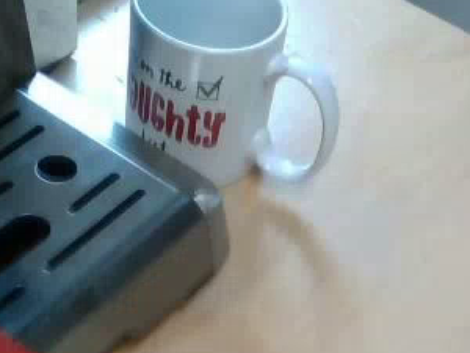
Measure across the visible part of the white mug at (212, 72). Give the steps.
Physical span ≈ 10.2 cm
Opposite edges: (129, 69), (328, 77)
Apparent span = √((328 - 129)² + (77 - 69)²) = 199 px
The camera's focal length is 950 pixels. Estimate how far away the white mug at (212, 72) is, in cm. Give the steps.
Distance from the camera = focal length × physical span / apparent span = 950 × 10.2 / 199 = 48.7 cm
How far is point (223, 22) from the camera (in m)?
0.527
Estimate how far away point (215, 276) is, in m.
0.489
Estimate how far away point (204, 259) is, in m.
0.457
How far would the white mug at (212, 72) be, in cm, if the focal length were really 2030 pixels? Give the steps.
Distance from the camera = focal length × physical span / apparent span = 2030 × 10.2 / 199 = 104.1 cm
